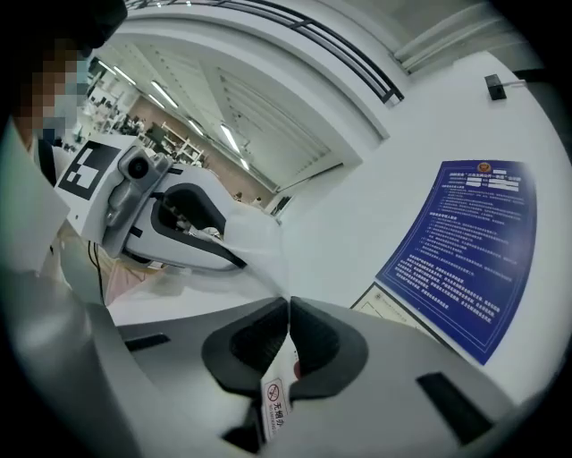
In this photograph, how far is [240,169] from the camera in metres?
5.374

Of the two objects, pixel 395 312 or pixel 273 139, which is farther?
pixel 273 139

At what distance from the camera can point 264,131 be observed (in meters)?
2.019

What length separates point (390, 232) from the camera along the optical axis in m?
0.351

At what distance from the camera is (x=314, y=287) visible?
0.477 m

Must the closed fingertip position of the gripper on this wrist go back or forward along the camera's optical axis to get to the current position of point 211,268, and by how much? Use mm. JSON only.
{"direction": "back", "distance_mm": 20}

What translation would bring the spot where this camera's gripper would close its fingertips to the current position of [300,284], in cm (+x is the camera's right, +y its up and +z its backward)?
(5.1, -17.1, -45.4)

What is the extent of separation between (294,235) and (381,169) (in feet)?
2.335

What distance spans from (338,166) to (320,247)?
1.032 meters

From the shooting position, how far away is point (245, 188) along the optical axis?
561.9cm

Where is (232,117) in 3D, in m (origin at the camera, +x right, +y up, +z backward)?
(-1.120, 2.223, -2.049)

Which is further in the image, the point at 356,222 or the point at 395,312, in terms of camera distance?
the point at 356,222

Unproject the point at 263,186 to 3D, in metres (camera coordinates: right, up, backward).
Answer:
(-1.209, 2.015, -5.765)

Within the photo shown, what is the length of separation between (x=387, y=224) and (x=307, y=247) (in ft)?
1.424

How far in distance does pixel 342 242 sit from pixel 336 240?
0.047 metres

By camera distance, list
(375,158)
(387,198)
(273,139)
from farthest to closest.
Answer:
(273,139) > (375,158) > (387,198)

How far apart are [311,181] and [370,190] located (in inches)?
56.27

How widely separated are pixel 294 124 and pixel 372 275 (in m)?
1.745

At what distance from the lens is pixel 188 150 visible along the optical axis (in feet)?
15.073

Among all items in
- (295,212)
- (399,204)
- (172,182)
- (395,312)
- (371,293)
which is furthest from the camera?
(295,212)

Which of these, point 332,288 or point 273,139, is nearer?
point 332,288

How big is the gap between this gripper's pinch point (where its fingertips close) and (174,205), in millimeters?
131

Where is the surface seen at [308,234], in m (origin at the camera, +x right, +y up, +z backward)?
(0.112, -0.018, -0.822)

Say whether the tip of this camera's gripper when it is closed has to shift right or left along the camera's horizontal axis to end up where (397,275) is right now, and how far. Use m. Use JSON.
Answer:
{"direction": "right", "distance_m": 0.254}

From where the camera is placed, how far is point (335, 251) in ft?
1.684

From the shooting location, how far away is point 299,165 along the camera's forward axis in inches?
94.39

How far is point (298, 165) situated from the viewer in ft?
8.118
